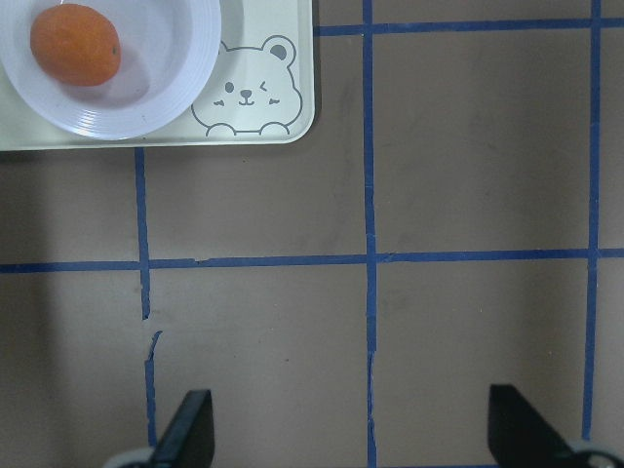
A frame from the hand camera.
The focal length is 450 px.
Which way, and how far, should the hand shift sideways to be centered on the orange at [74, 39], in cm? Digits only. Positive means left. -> 22.9
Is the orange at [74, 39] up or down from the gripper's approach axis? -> up
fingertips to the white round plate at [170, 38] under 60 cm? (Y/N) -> Y
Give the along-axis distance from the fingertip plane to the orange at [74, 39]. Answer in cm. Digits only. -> 26.5
